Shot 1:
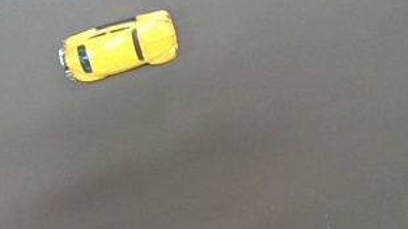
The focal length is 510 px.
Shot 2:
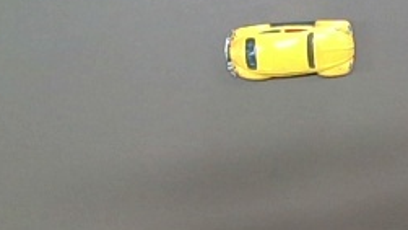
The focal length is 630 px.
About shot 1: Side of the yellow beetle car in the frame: left.
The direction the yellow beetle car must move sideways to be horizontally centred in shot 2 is left.
